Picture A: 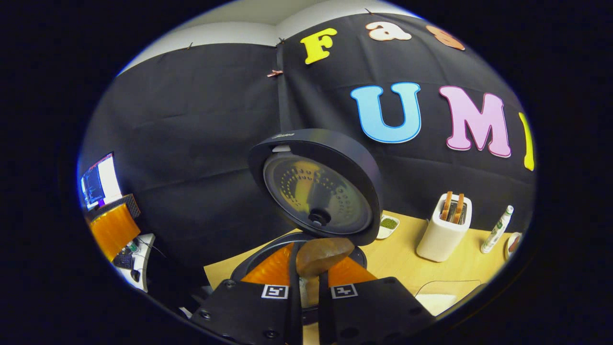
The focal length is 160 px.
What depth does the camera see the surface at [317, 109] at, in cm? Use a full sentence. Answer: The surface at [317, 109] has a depth from the camera of 71.4 centimetres.
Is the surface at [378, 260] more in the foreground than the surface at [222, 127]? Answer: Yes.
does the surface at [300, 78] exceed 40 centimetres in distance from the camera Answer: Yes.
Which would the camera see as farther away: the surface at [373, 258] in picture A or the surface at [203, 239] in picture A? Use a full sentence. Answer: Between the surface at [373, 258] in picture A and the surface at [203, 239] in picture A, the one lying at greater depth is the surface at [203, 239] in picture A.
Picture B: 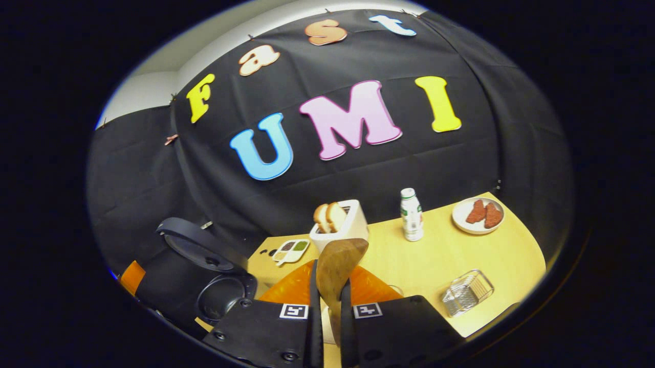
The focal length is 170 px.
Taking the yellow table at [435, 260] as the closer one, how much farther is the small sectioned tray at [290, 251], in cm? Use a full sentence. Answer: From the viewpoint, the small sectioned tray at [290, 251] is farther than the yellow table at [435, 260] by approximately 28.9 centimetres.
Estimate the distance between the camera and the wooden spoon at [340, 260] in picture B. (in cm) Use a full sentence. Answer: The distance from the camera to the wooden spoon at [340, 260] in picture B is 8.4 centimetres.
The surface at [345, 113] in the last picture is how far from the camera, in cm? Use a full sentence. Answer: The surface at [345, 113] in the last picture appears at a camera distance of 63.2 centimetres.
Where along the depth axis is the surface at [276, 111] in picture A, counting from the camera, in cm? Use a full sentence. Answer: Looking through the camera, the surface at [276, 111] in picture A is about 81.2 centimetres away.
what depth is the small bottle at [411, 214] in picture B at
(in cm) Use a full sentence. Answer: The scene depth at the small bottle at [411, 214] in picture B is 45.3 centimetres.
